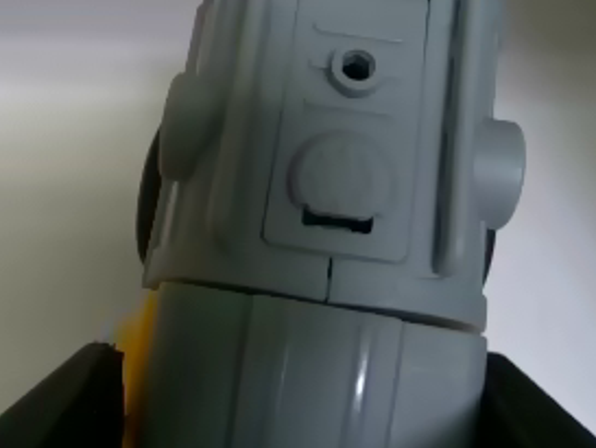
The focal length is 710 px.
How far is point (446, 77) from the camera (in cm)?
9.0
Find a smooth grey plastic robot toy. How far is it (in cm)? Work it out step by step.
Pixel: (341, 156)
Endpoints: (159, 210), (483, 268)
Apparent span = √((483 - 159)² + (268 - 210)²) = 329 px
Physical span ≈ 4.2 cm
Depth = focal length × physical span / apparent span = 710 × 4.2 / 329 = 9.1 cm
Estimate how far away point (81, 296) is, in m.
0.172
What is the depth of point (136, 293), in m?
0.173
